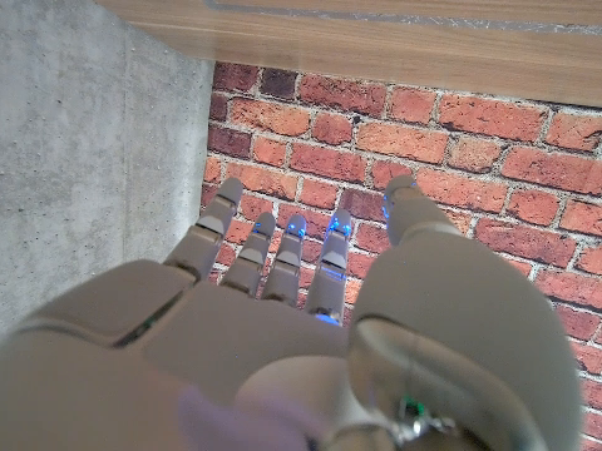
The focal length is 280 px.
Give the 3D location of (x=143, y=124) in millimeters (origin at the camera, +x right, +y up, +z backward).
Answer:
(-334, 197, -601)

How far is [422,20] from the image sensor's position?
33.1 cm

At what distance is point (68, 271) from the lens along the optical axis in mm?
503

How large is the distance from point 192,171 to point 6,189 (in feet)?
1.26

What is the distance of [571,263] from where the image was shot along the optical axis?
552 mm

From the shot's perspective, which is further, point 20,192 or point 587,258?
point 587,258

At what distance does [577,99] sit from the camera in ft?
1.57

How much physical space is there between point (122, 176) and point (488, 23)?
639 mm

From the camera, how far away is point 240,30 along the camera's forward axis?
46.3cm

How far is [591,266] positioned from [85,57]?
986 millimetres

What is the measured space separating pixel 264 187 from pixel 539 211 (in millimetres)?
586

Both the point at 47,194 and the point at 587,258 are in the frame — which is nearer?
the point at 47,194

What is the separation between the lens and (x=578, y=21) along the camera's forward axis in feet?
0.92

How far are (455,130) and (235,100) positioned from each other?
0.49m

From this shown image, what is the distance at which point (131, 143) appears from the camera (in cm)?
58.0

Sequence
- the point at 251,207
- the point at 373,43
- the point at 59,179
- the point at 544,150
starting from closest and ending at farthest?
the point at 373,43 < the point at 59,179 < the point at 544,150 < the point at 251,207

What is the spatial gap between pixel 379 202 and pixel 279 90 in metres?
0.32

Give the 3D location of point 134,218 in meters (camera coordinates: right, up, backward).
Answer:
(-0.370, 0.014, -0.625)

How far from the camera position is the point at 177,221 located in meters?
0.77

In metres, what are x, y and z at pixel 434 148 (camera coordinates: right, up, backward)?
(0.276, 0.147, -0.578)

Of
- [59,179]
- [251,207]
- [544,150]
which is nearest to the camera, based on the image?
[59,179]

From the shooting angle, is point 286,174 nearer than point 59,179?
No

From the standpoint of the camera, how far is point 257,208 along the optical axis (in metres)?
0.70
